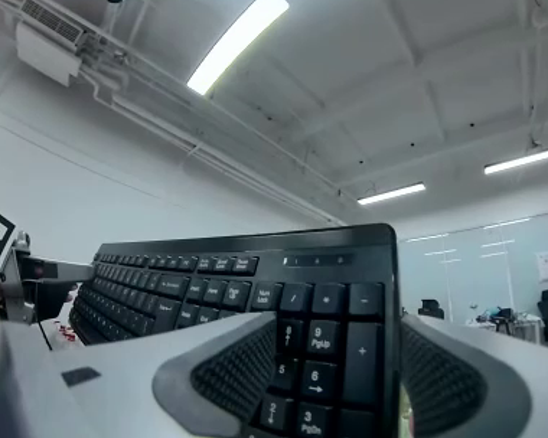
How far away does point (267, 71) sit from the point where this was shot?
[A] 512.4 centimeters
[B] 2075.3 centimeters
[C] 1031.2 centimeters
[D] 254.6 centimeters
D
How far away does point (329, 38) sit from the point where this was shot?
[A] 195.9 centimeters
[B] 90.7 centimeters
A
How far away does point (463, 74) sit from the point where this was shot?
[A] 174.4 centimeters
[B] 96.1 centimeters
A
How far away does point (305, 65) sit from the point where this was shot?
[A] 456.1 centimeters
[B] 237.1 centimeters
B
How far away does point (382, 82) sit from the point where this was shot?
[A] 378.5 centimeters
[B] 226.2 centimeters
B
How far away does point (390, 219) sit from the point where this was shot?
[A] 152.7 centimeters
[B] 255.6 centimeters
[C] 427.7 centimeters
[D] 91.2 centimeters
C
